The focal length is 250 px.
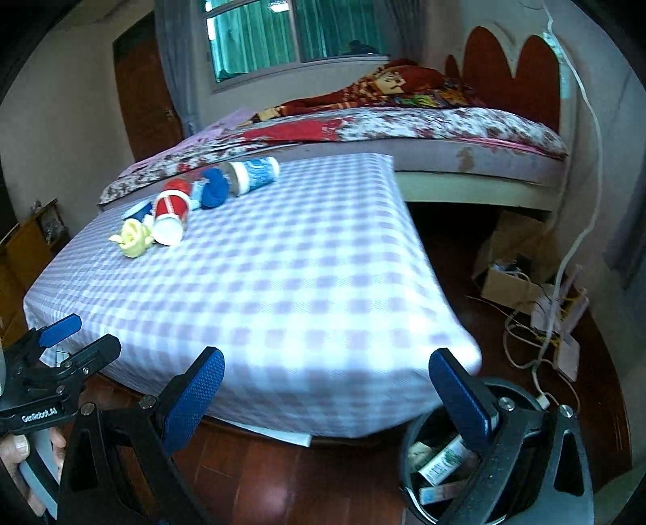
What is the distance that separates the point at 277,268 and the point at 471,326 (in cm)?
63.6

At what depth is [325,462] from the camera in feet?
1.399

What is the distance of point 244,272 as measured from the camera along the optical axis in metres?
0.239

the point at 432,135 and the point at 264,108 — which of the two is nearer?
the point at 432,135

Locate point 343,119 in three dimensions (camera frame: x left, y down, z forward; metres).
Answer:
(-0.051, -0.441, 0.592)

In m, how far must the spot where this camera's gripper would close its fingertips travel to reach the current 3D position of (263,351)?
0.061

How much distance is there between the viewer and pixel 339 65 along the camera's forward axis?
143.7 centimetres

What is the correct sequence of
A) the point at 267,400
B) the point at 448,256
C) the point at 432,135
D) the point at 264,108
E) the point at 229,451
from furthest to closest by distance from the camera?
the point at 264,108
the point at 448,256
the point at 432,135
the point at 229,451
the point at 267,400

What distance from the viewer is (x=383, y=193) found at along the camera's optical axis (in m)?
0.335

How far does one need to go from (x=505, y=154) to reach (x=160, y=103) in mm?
2734

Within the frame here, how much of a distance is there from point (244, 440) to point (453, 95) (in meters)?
1.702

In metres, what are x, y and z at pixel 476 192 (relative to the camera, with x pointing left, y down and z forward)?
(-0.465, -0.264, 0.628)

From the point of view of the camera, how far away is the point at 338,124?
1.913 feet

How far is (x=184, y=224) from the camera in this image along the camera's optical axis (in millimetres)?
342

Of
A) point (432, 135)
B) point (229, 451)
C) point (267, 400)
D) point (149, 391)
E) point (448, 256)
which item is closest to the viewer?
point (267, 400)

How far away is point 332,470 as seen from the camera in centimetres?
41.0

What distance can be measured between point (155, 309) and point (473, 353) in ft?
0.959

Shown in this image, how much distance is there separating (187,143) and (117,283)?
0.952 m

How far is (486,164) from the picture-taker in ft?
1.825

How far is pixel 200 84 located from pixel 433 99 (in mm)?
1981

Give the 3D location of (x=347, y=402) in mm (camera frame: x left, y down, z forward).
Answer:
(-18, 104, 188)

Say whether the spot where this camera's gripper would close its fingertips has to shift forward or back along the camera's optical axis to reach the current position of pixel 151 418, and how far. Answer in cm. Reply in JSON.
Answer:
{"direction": "back", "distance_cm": 7.2}

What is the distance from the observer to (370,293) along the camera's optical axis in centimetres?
18.9

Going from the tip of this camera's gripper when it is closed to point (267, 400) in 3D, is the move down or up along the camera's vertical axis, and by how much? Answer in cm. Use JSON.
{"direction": "down", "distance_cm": 7.3}

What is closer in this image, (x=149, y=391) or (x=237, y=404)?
(x=237, y=404)

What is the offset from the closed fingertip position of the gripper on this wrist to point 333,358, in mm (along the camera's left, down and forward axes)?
(-5, 17, 28)

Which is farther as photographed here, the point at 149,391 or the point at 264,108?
the point at 264,108
